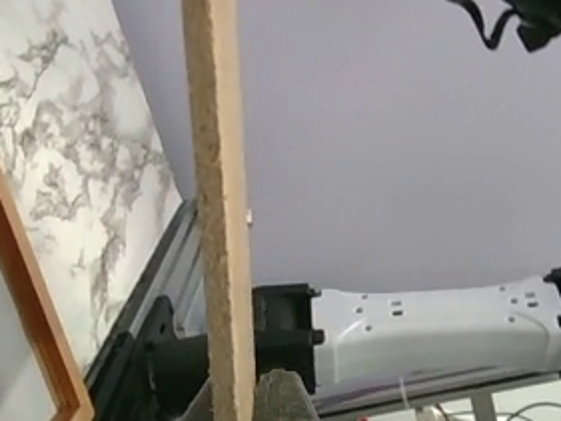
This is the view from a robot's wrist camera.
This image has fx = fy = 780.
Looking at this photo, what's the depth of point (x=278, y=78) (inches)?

33.6 inches.

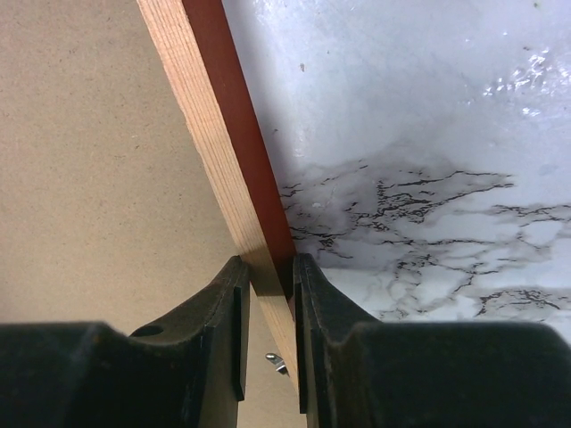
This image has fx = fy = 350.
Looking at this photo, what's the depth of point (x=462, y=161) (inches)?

4.1 inches.

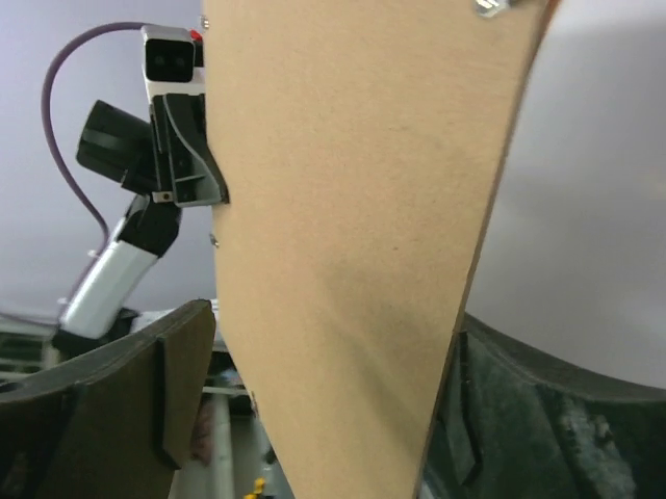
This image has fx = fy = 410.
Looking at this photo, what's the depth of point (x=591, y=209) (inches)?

12.1 inches.

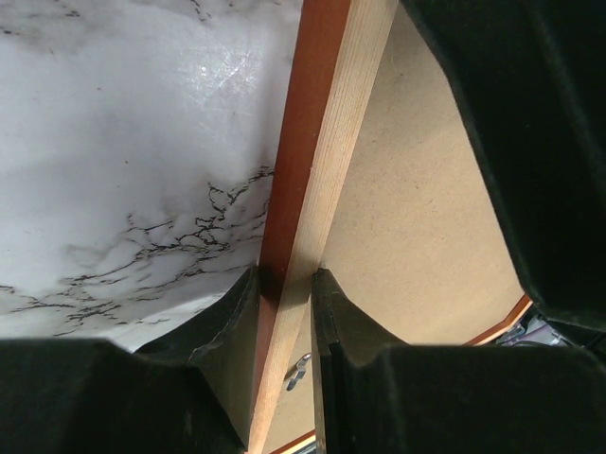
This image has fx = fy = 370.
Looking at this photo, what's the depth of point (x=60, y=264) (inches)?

4.1 inches.

